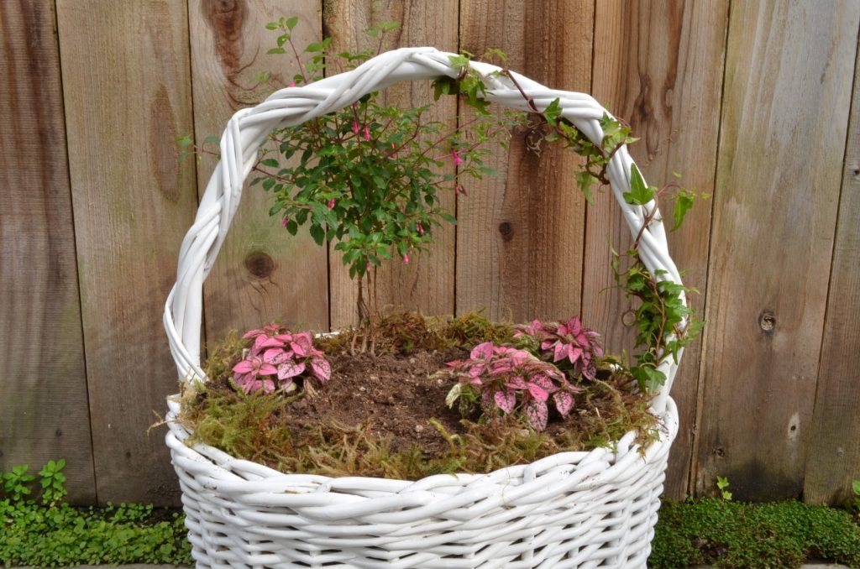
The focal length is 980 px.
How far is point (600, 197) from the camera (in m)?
1.360
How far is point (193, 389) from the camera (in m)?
0.967
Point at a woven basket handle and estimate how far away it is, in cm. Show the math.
Location: (336, 99)
Opposite edges: (199, 211), (624, 150)
Apparent span = sqrt((624 - 199)^2 + (211 - 150)^2) = 429 px
Real span: about 40.9 cm
Distance = focal length * real span / apparent span = 980 * 40.9 / 429 = 93.4 cm
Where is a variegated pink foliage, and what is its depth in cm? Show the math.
Location: (511, 383)
Opposite edges: (448, 364), (572, 400)
Apparent span = sqrt((572 - 448)^2 + (400 - 364)^2) = 129 px
Real span: about 12.5 cm
Distance = focal length * real span / apparent span = 980 * 12.5 / 129 = 95.0 cm
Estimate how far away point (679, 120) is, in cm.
133.5
